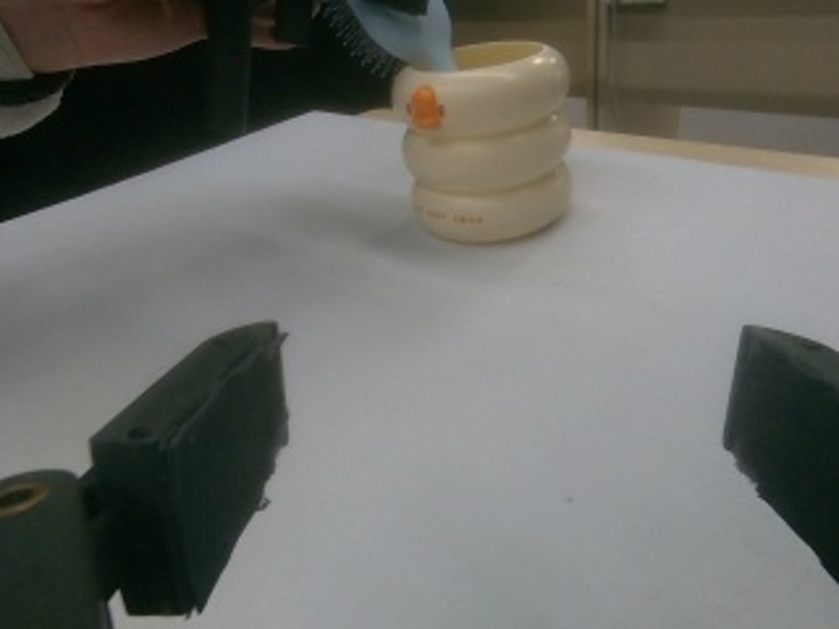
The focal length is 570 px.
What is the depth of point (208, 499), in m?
0.069
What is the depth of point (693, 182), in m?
0.382
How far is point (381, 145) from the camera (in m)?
0.526
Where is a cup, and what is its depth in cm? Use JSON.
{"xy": [486, 137], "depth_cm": 30.6}
